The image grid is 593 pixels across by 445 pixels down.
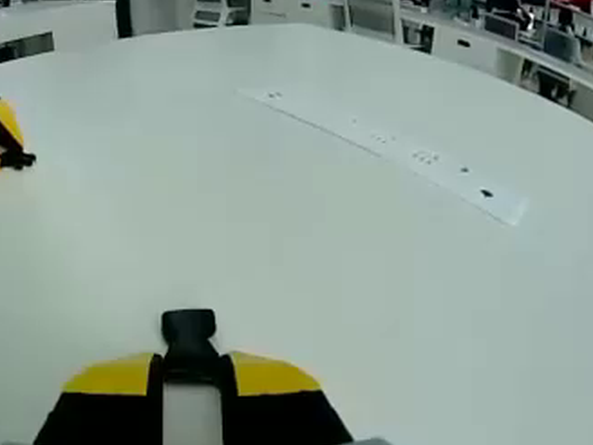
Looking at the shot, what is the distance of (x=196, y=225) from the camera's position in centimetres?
19.2

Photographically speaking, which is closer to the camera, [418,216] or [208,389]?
[208,389]

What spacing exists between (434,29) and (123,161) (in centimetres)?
205.1

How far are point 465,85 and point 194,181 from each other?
19.77 inches

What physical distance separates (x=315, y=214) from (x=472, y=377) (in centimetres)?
12.0

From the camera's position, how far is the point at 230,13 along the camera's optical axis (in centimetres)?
282.6

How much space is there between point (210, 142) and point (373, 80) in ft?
0.95

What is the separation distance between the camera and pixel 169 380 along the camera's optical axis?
0.12 meters

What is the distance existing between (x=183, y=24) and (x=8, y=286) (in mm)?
3806

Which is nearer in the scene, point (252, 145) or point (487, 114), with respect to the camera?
point (252, 145)

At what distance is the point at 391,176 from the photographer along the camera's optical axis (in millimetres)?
262

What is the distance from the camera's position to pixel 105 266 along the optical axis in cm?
15.7

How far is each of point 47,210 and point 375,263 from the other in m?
0.18

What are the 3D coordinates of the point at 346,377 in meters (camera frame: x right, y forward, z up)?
(0.021, 0.133, -0.056)

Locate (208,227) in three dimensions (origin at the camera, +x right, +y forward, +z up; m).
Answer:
(-0.044, 0.192, -0.002)

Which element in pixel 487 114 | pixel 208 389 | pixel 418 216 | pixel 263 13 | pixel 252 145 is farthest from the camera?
pixel 263 13

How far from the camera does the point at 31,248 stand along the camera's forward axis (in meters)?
0.16

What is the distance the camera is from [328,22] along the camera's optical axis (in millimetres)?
2274

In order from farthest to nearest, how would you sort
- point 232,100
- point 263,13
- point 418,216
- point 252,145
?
point 263,13
point 232,100
point 252,145
point 418,216

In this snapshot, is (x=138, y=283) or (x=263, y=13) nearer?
(x=138, y=283)

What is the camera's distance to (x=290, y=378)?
3.80 inches

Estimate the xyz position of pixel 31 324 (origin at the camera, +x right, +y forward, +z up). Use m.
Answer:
(-0.102, 0.123, -0.044)

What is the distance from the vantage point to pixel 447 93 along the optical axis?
485mm
